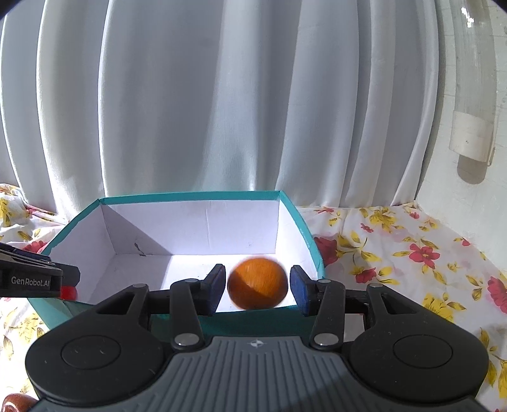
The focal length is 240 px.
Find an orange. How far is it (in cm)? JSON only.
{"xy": [257, 283], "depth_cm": 11.7}
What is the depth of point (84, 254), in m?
0.266
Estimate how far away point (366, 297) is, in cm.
8.4
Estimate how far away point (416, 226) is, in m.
0.449
